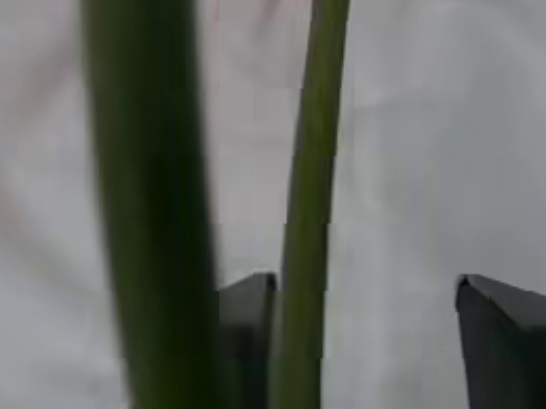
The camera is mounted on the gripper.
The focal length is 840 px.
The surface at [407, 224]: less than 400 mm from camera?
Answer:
Yes.
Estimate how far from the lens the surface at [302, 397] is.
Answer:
83 mm.
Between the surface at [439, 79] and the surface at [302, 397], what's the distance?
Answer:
172 mm.
